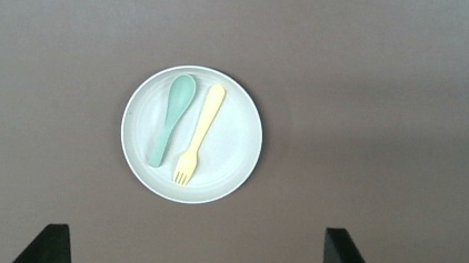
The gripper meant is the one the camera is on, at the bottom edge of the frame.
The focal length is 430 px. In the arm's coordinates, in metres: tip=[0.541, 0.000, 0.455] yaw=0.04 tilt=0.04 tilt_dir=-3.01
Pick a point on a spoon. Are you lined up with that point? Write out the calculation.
Spoon: pixel (181, 92)
Spot straight below the gripper: (232, 103)
Offset right in the picture ~ -0.070 m
Offset up in the picture ~ 0.018 m
Picture right, in the arm's axes = (cos(yaw), sin(yaw)) = (cos(0.04), sin(0.04)) = (0.999, 0.040)
Picture up, in the arm's axes = (-sin(yaw), cos(yaw)) = (-0.040, 0.999)
Move = offset right * picture right + offset up * picture up = -0.070 * (0.999, 0.040) + 0.018 * (-0.040, 0.999) = (-0.071, 0.015) m
New position = tip + move = (0.541, 0.000) + (-0.071, 0.015) = (0.470, 0.015) m
Distance to move = sqrt((-0.071)**2 + 0.015**2) = 0.073 m
Lined up (within 0.02 m)? 0.073 >= 0.02, so no
